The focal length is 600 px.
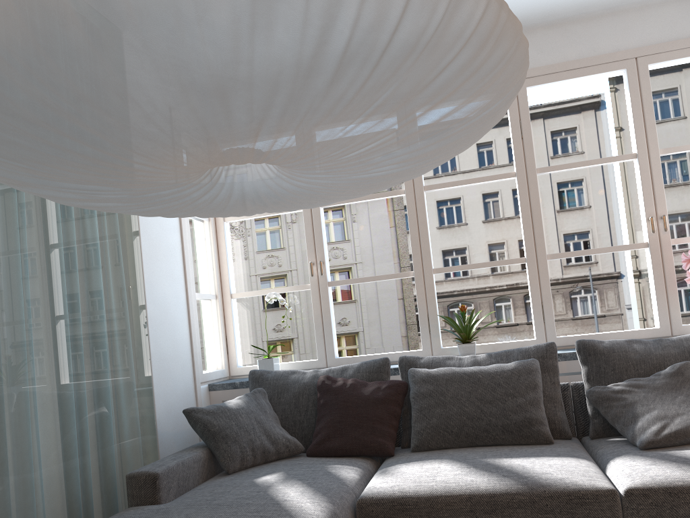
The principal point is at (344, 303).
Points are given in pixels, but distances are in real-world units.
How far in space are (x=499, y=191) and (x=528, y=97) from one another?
31.2m

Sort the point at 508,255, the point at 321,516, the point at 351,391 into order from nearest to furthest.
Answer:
1. the point at 321,516
2. the point at 351,391
3. the point at 508,255

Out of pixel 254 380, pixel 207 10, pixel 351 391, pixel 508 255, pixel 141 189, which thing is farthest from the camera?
pixel 508 255

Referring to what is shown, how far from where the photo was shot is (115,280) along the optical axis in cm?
291

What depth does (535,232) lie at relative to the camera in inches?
142

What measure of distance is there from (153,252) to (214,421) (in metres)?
1.02

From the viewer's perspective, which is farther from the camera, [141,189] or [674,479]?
[674,479]

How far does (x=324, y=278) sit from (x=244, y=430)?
1.31 meters

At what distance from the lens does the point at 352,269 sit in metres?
61.7

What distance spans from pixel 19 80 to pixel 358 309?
60.4 metres

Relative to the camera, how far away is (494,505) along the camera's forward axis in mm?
2164

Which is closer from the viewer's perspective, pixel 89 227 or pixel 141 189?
pixel 141 189

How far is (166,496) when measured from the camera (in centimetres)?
248

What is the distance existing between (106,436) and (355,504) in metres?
1.20

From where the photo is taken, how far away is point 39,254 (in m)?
2.43

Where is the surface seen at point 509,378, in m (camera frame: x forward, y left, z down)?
(2.89, -0.79, 0.36)

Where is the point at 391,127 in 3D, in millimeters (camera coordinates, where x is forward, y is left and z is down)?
(1277, -99, -377)

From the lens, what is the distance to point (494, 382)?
2888 mm

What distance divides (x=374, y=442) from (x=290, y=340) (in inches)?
2400

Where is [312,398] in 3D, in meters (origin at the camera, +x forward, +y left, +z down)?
(3.19, 0.17, 0.51)

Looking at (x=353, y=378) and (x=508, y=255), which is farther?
(x=508, y=255)

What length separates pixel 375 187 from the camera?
1.74m

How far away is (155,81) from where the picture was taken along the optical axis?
39.5 inches
